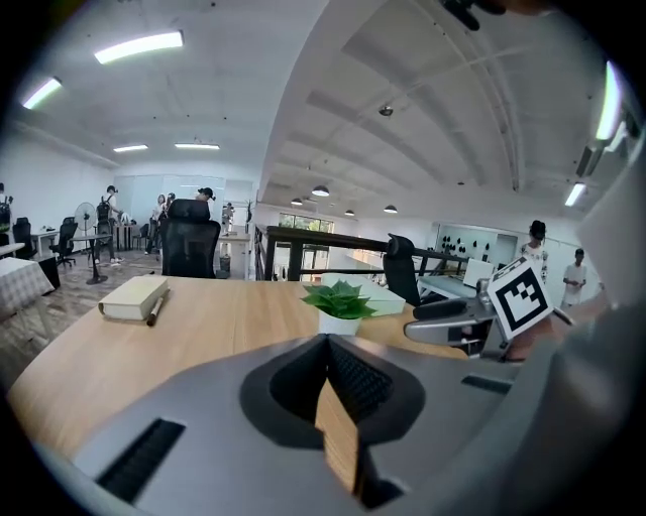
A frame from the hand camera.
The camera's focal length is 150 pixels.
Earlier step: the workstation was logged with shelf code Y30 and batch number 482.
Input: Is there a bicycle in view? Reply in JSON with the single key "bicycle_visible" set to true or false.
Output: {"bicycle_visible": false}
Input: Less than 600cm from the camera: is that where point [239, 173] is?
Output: Yes.
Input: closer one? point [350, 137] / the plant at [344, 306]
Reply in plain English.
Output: The plant at [344, 306].
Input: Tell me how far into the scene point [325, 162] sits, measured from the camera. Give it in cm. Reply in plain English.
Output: Around 466cm.
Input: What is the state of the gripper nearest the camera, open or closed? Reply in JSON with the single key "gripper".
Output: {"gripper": "open"}
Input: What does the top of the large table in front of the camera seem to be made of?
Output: The table top seems to be made of light-coloured wood.
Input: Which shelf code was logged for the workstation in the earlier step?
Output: Shelf code Y30
